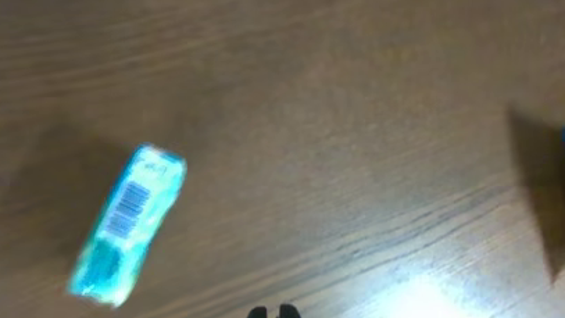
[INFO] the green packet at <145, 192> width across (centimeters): 2.7
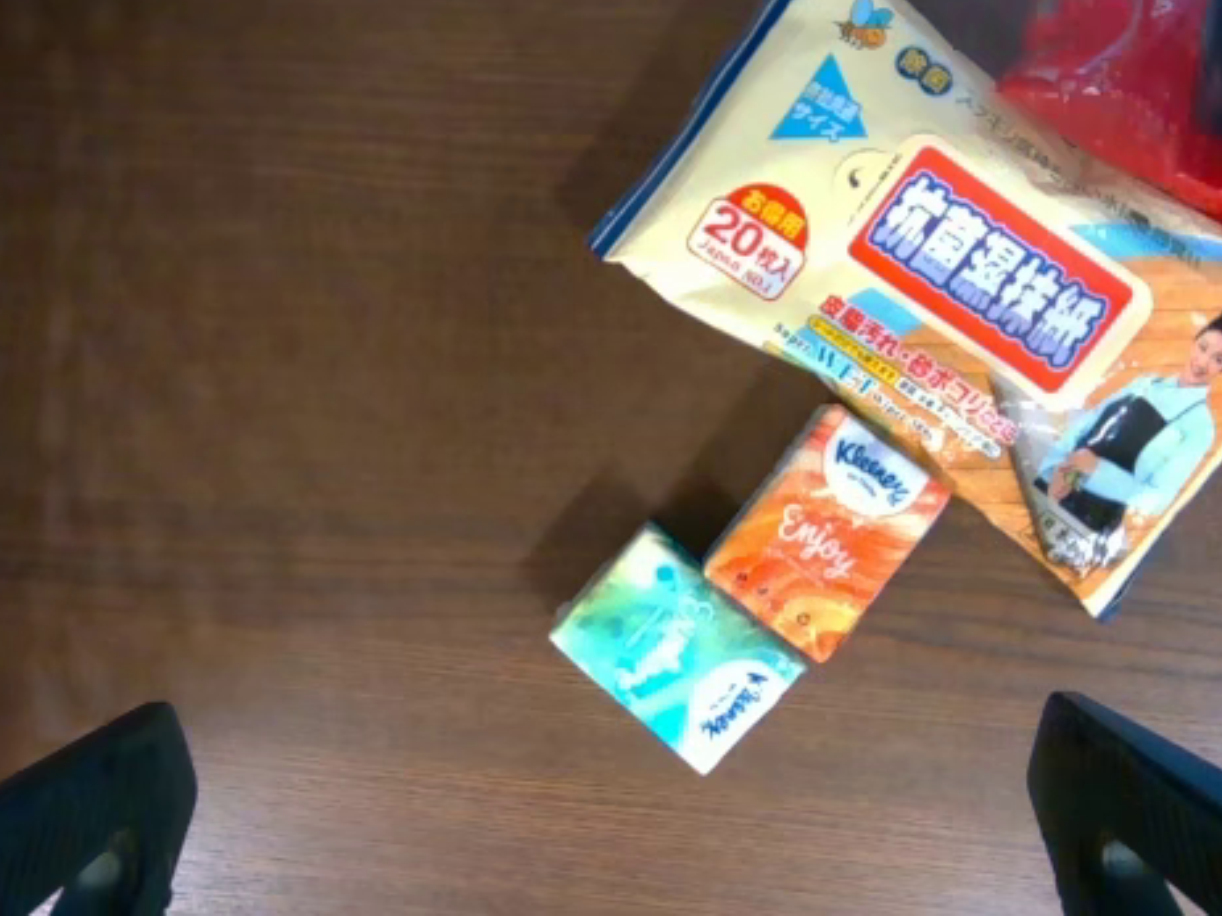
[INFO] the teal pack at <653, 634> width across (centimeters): 5.0
